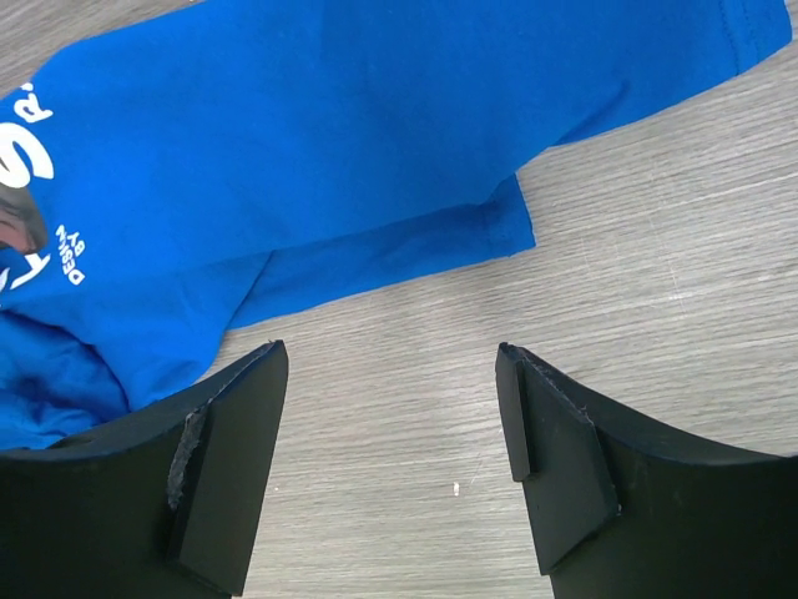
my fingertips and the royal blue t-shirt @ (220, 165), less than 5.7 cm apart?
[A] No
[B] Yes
A
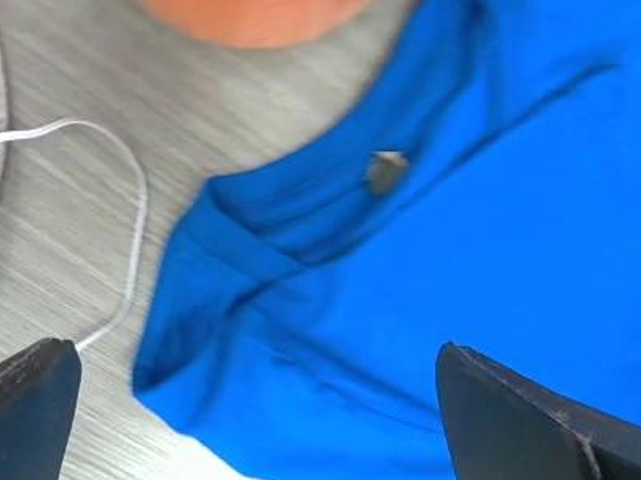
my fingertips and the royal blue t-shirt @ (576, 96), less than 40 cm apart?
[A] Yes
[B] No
A
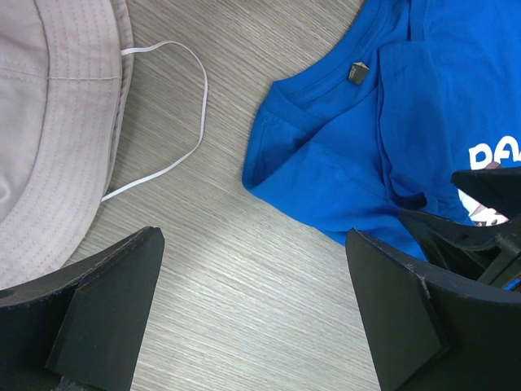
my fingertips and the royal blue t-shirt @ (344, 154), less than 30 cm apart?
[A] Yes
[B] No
A
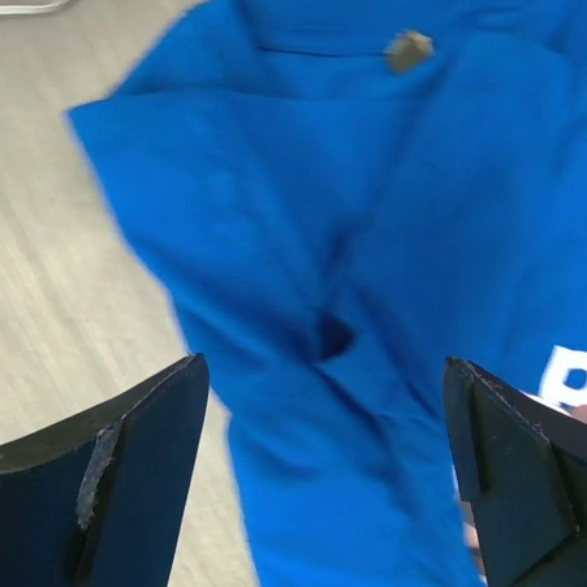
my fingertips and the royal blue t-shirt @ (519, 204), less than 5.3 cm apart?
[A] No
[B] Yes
A
